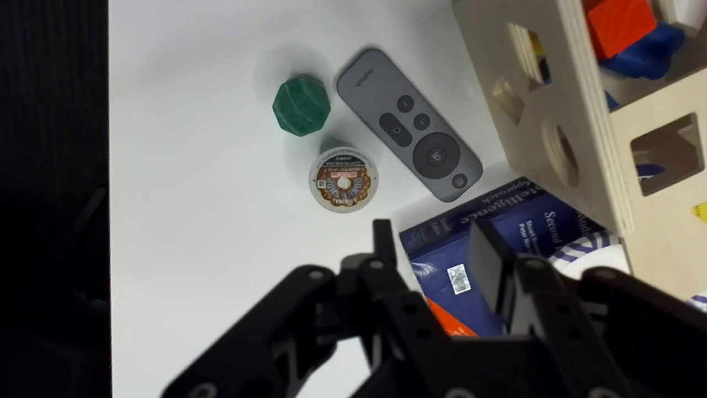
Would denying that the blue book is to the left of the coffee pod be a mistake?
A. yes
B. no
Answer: B
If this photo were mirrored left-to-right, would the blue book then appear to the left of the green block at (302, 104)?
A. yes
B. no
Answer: A
